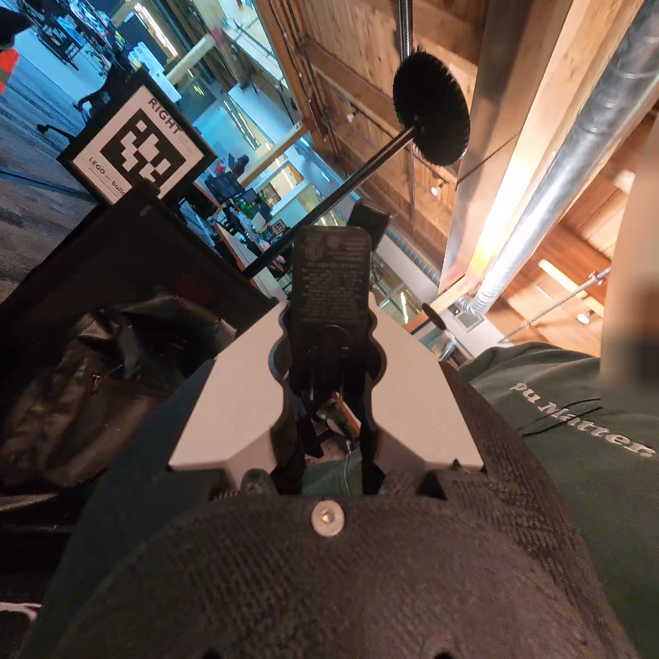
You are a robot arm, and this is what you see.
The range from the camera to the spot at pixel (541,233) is 2141 mm.
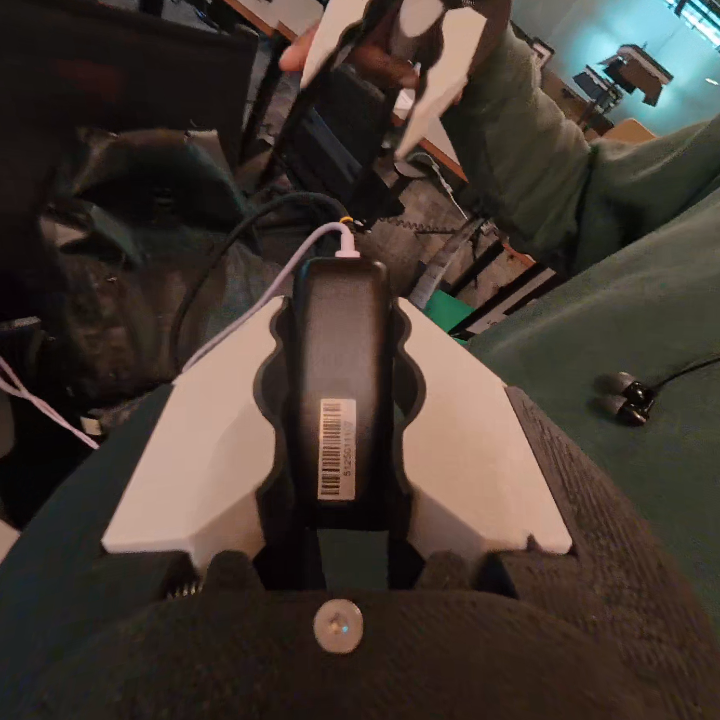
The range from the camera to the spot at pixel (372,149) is 1462 mm.
